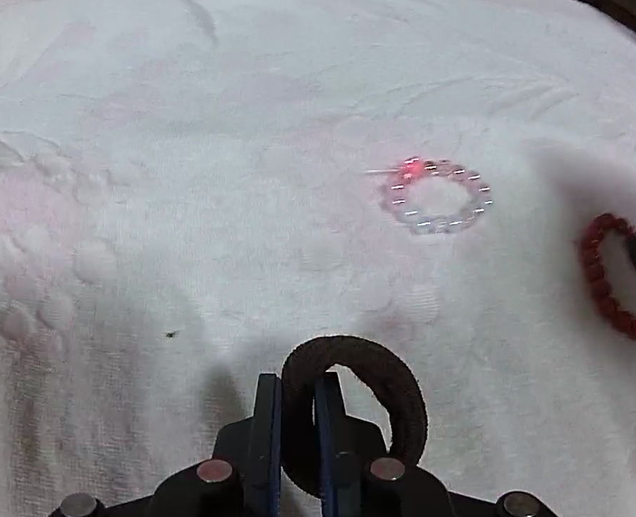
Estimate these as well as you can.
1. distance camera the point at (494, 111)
It's 24.2 centimetres away.
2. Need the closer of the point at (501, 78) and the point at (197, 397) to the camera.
The point at (197, 397), it seems.
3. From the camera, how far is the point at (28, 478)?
I'd estimate 11.1 centimetres.
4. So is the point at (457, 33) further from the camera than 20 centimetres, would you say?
yes
